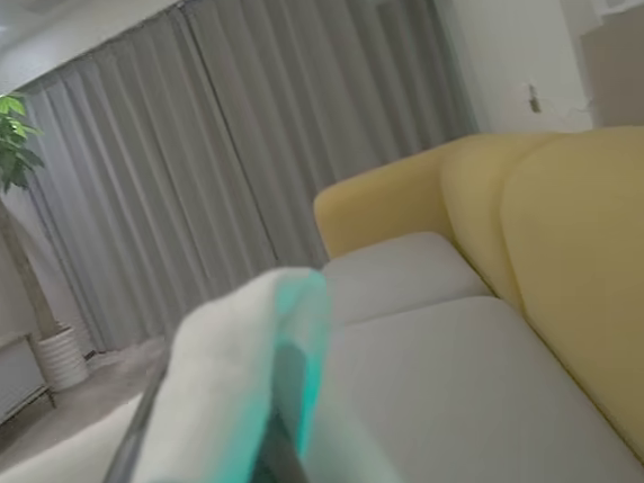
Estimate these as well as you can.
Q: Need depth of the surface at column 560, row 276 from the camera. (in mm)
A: 1065mm
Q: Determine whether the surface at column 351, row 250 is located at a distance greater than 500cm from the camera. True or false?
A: false
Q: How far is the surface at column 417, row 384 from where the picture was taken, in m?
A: 1.079m
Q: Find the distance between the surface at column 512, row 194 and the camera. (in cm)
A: 138.6cm
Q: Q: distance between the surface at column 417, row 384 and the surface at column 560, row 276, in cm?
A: 30.8cm
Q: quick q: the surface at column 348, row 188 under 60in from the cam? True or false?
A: false
